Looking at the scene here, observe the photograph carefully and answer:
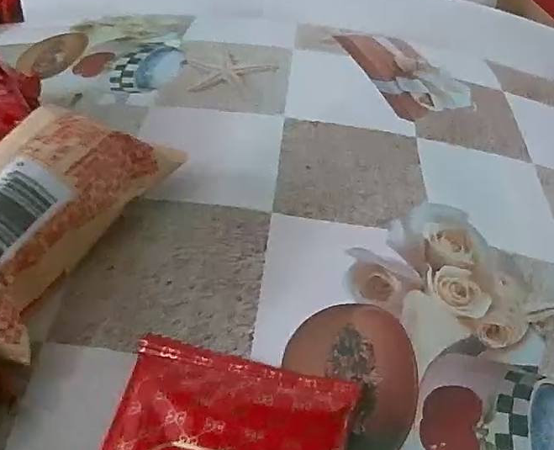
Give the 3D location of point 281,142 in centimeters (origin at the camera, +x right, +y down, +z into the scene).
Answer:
(0.2, -3.5, 21.8)

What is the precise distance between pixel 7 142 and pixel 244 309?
0.089 metres

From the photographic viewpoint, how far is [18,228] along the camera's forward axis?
124 millimetres

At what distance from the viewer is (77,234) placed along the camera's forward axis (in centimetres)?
14.5

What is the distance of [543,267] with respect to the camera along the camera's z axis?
18.1 cm

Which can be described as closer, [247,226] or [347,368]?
[347,368]

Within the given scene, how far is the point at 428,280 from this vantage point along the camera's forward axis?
16.7cm

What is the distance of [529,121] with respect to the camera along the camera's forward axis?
25.9cm

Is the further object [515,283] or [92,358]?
[515,283]

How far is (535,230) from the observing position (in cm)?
19.6

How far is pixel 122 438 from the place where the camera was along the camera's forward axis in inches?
3.98

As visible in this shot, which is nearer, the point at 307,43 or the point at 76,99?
the point at 76,99

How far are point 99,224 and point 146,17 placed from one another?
0.657 ft

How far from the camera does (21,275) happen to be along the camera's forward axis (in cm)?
12.4

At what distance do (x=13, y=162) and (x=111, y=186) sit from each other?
31 millimetres

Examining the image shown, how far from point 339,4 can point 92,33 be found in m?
0.158

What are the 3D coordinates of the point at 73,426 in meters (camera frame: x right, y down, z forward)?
(-0.052, 0.050, 0.118)
